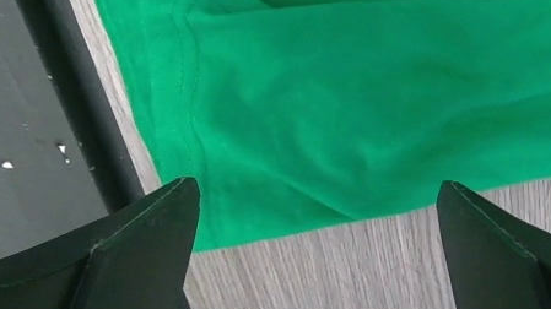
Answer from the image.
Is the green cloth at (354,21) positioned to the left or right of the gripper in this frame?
right

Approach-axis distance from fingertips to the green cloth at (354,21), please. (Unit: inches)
2.5

